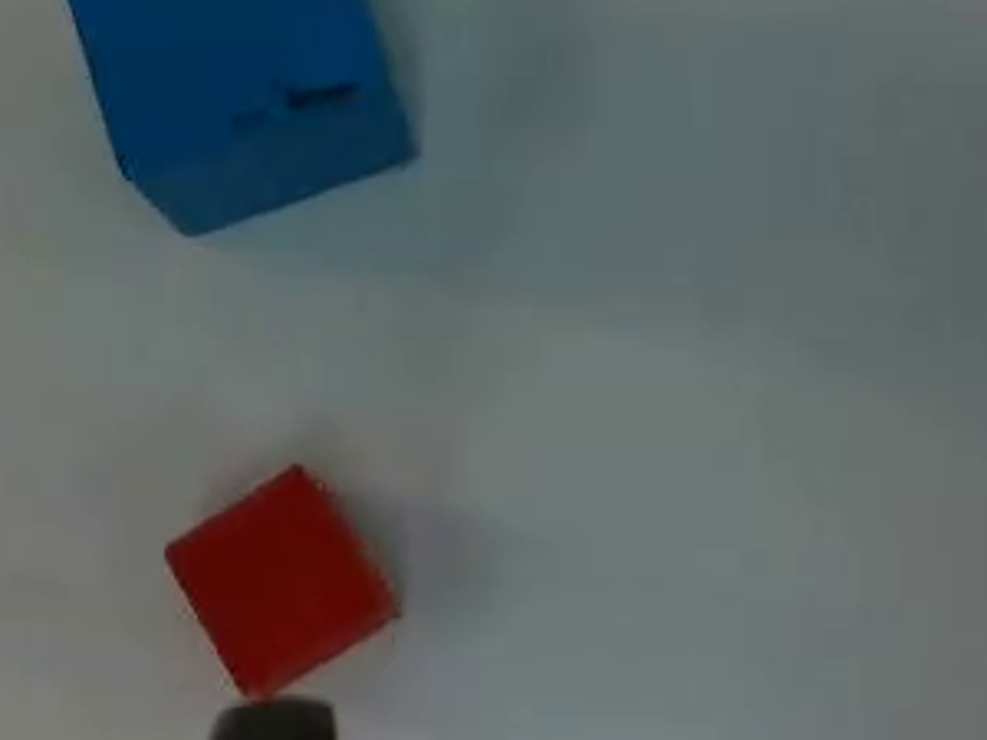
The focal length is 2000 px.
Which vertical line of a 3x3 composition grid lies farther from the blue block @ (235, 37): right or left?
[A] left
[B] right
[B]
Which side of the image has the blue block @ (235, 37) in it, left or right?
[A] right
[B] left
[B]
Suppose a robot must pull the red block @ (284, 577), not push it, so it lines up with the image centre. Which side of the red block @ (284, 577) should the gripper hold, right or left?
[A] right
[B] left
[A]
